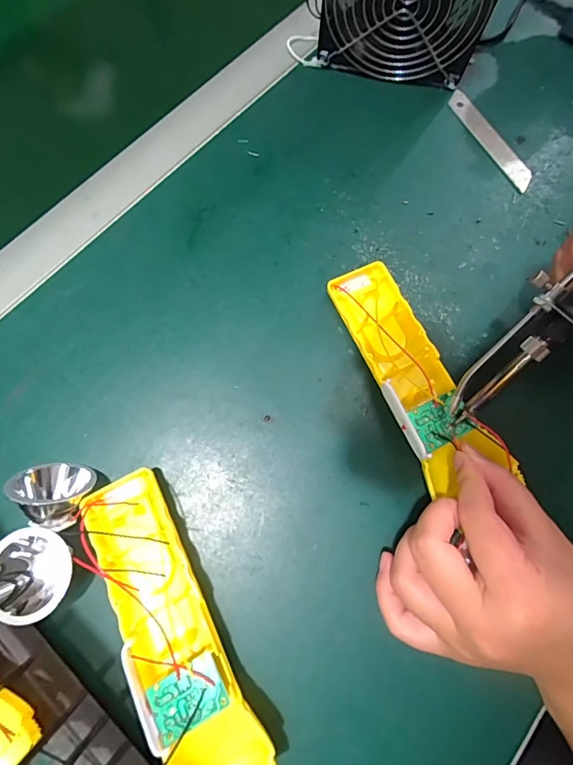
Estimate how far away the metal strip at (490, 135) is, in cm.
34.6
